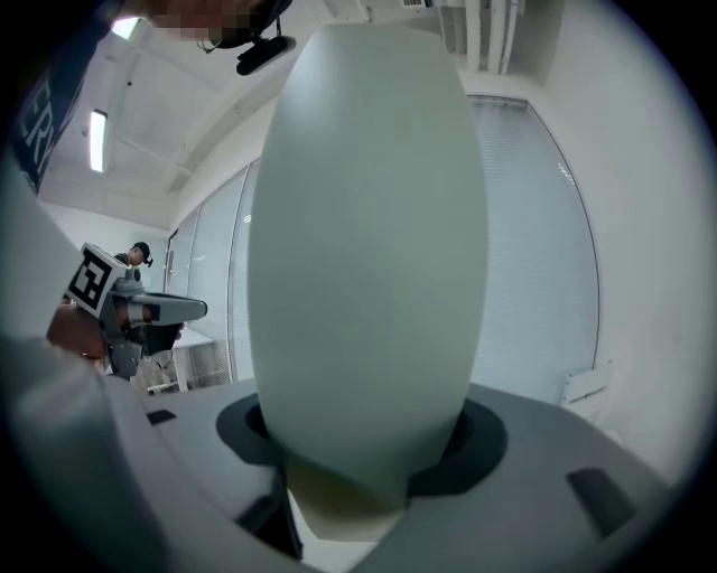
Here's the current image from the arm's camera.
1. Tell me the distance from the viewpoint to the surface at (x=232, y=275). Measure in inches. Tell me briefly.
Depth: 42.5 inches.
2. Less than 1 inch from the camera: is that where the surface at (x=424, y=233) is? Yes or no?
No.
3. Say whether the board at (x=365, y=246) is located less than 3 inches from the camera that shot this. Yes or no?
Yes.
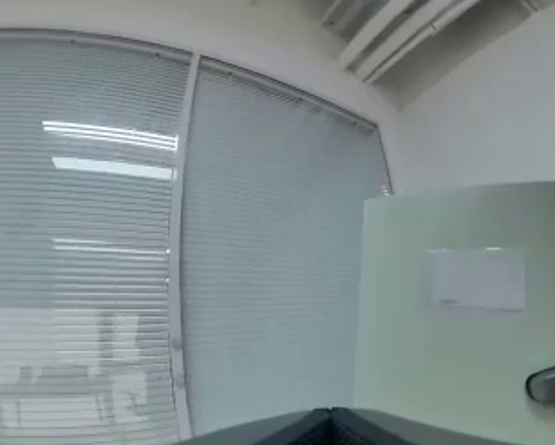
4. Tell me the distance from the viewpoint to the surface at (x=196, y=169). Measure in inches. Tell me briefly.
Depth: 37.9 inches.
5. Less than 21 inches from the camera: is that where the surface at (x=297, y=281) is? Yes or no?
No.
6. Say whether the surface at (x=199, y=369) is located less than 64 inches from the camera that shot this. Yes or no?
Yes.
